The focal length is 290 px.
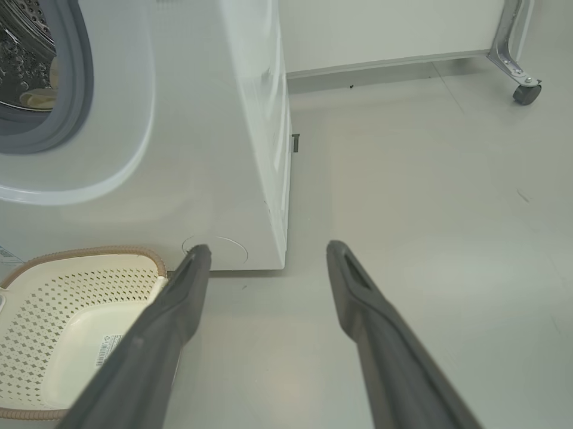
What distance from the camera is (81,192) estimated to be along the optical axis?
15.59 inches

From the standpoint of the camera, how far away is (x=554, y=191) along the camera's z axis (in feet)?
1.958

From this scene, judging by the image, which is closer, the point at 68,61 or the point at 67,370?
the point at 68,61

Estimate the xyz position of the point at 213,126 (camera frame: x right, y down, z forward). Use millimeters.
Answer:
(-73, -88, 291)

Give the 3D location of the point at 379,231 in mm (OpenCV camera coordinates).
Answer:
(177, 32, 580)

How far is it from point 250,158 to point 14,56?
506mm

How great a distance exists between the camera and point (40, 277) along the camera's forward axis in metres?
0.464

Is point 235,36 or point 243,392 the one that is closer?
point 235,36

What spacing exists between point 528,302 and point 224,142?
50.9 cm

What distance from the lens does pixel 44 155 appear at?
0.356 meters

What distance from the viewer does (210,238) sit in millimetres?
450

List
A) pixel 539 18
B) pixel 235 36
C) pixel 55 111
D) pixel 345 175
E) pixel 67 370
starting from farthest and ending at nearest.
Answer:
pixel 539 18
pixel 345 175
pixel 67 370
pixel 55 111
pixel 235 36

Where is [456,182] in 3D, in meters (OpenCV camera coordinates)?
(0.357, -0.069, 0.641)

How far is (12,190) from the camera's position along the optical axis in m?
0.400

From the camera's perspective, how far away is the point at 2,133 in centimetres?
33.7

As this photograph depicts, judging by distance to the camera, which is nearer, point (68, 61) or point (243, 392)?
point (68, 61)

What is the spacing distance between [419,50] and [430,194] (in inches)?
19.57

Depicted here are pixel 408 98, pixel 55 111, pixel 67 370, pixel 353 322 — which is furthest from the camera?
pixel 408 98

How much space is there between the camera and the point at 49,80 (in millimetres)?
493

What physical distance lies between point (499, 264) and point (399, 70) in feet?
2.373

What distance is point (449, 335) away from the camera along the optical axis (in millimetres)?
445

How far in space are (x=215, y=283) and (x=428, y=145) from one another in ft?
1.924

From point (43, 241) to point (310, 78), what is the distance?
2.963 feet
